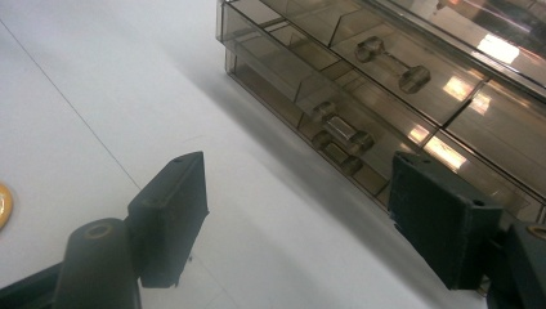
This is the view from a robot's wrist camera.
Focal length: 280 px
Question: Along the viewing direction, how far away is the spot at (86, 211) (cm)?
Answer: I'd say 15.0 cm.

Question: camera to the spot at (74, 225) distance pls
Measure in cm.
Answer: 14.4 cm from the camera.

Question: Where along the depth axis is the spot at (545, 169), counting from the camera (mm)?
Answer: 111 mm from the camera.

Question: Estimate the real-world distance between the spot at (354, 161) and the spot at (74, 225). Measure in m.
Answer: My estimate is 0.162 m.

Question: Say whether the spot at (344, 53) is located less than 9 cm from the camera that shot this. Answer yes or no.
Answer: No.

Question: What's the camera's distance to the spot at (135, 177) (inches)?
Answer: Around 6.6 in.

